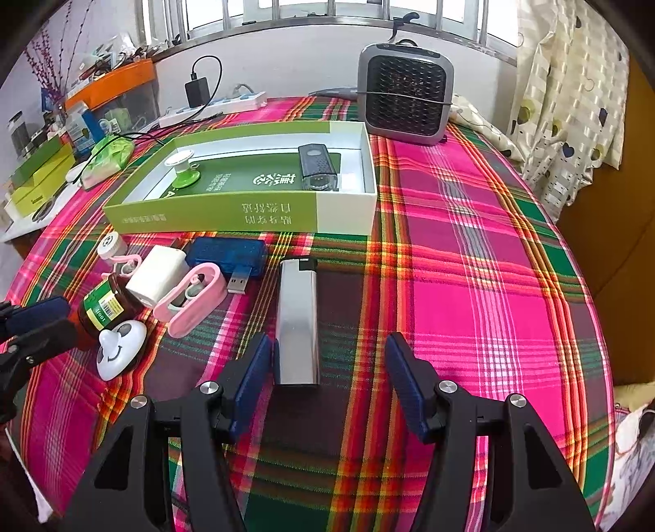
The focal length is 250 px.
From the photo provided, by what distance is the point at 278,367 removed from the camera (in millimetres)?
110

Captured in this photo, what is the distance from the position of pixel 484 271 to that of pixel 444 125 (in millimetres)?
210

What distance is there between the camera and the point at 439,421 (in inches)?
2.49

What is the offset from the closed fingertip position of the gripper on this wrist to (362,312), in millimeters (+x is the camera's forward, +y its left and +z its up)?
(7, -19, 16)

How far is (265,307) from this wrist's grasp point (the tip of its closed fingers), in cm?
4.1

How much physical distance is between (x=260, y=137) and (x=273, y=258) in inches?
6.88

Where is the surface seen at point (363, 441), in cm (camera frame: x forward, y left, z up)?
(9.4, -1.7, -7.5)

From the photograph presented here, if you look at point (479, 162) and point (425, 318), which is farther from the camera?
point (479, 162)

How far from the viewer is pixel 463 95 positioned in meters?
0.486

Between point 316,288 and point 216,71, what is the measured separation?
0.724 meters

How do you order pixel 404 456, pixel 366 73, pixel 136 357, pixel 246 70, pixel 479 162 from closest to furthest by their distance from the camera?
pixel 404 456 → pixel 136 357 → pixel 366 73 → pixel 479 162 → pixel 246 70

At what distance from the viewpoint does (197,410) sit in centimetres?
6.2

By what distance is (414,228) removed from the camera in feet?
0.579

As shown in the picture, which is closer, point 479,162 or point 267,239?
point 267,239

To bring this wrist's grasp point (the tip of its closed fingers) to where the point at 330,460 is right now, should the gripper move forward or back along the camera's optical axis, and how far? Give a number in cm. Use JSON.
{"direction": "back", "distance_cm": 4.0}

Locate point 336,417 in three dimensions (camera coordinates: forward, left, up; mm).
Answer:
(102, -5, -65)

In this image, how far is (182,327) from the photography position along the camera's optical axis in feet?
0.398

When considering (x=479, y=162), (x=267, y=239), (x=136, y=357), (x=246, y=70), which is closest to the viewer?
(x=136, y=357)

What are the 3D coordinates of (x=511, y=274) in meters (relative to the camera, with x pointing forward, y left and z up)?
(0.149, -0.137, 0.000)

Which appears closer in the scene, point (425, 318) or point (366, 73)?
point (425, 318)

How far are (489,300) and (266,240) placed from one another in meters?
0.156

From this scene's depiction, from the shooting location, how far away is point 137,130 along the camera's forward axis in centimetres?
46.7

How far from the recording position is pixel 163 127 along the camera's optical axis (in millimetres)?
411

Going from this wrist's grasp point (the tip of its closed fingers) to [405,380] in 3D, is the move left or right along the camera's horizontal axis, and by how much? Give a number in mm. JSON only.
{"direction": "right", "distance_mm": 29}

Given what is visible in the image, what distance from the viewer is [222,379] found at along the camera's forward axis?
0.079 metres

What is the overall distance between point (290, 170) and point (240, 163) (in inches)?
2.53

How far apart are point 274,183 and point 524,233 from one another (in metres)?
0.236
